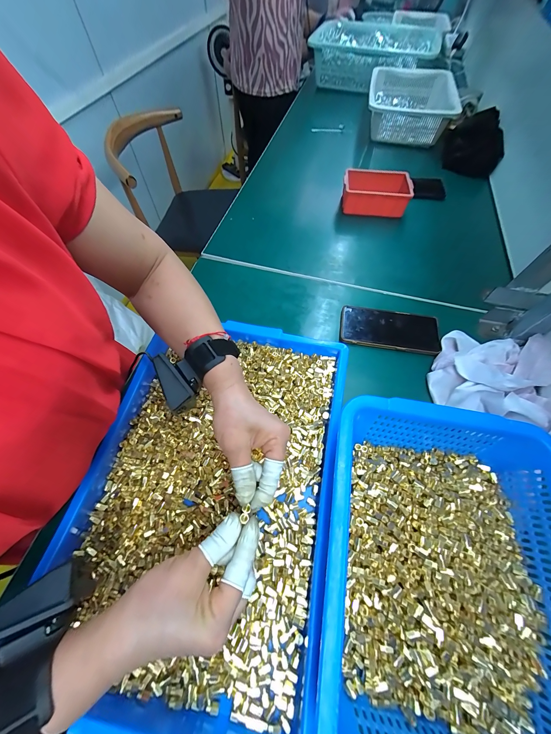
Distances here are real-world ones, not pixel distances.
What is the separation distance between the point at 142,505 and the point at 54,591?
0.121 m

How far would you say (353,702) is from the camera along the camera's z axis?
0.240 meters

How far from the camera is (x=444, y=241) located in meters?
0.625

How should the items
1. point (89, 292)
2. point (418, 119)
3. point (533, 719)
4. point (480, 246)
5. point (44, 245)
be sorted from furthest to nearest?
point (418, 119) > point (480, 246) > point (533, 719) > point (89, 292) > point (44, 245)

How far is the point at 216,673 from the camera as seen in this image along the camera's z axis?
24.8 centimetres

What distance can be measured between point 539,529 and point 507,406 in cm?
15.1

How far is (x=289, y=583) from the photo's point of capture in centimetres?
27.9

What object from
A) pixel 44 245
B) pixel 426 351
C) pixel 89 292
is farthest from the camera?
pixel 426 351

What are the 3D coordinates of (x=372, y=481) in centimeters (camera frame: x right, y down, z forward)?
(11.8, 13.8, 31.6)

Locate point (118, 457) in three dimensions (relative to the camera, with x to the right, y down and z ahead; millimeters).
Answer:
(-199, 115, 331)

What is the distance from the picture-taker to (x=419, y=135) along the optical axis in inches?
33.37

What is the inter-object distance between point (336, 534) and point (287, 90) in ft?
5.023

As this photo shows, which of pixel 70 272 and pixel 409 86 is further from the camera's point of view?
pixel 409 86

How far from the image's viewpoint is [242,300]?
0.504m

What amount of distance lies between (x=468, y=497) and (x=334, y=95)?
1.399 meters

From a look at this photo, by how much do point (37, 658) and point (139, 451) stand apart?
186mm

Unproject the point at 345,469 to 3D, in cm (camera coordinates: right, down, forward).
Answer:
(6.9, 10.2, 25.7)

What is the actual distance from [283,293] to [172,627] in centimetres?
45.9

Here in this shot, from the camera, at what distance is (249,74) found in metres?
1.038

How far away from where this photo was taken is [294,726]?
0.771 feet

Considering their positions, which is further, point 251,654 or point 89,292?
point 251,654

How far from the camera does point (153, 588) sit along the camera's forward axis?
19.5 centimetres

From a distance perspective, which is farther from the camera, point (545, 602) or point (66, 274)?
point (545, 602)
